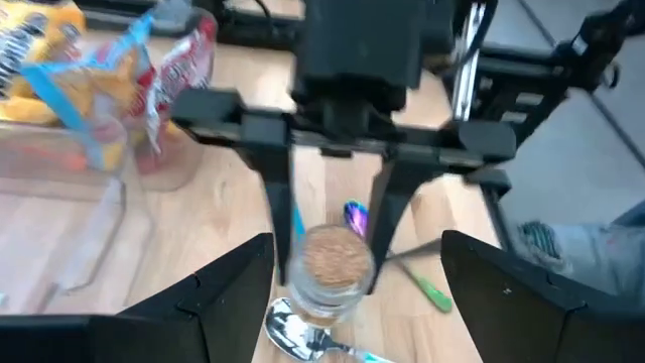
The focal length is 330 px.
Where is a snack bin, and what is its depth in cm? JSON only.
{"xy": [77, 220], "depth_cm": 29.2}
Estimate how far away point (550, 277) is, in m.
0.070
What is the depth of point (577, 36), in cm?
52.9
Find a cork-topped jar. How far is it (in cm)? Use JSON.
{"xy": [333, 262], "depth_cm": 14.7}
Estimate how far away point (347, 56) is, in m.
0.129
